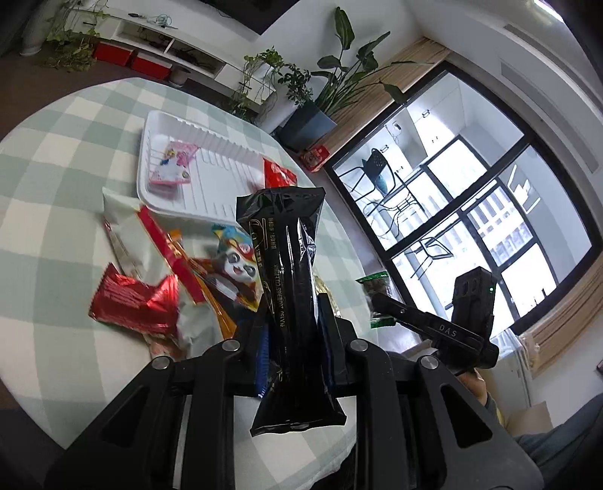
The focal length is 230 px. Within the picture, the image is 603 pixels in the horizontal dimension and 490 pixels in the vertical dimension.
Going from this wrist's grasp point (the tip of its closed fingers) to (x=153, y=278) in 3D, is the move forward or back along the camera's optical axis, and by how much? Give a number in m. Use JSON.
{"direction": "forward", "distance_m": 0.030}

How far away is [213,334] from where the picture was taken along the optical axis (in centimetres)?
15.5

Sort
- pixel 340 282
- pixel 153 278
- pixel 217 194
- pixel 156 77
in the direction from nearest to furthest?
pixel 153 278, pixel 217 194, pixel 340 282, pixel 156 77

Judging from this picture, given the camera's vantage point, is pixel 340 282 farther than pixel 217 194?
Yes

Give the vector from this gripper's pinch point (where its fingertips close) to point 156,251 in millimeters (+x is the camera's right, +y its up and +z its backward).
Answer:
(-117, 27, -44)

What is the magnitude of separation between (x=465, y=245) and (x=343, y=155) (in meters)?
2.459

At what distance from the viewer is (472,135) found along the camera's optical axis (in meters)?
2.991

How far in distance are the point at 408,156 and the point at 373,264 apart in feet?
7.070

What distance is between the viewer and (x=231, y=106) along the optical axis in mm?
1912

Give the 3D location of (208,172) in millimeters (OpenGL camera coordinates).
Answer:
(-138, 112, -345)

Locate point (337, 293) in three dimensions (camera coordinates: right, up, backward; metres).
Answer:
(0.077, -0.090, -0.402)

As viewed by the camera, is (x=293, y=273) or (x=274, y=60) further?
(x=274, y=60)

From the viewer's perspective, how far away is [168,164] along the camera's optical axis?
25.2 centimetres

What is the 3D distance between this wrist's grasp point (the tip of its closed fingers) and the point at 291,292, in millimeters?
35

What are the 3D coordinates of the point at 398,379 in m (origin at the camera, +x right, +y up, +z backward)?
(0.034, -0.045, -0.061)

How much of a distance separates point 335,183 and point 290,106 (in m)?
1.310

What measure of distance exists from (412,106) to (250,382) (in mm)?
3608

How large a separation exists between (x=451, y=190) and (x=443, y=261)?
123.3 cm

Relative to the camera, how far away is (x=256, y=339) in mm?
83

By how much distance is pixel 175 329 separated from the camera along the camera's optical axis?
140 mm

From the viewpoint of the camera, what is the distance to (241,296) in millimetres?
217

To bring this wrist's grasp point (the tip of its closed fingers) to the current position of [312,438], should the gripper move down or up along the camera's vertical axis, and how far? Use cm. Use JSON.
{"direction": "down", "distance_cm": 17.8}

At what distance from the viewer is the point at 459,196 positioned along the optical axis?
2.007 m

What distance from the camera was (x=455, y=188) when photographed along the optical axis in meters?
3.226

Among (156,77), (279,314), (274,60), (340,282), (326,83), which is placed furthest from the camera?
(326,83)

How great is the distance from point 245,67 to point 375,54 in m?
1.698
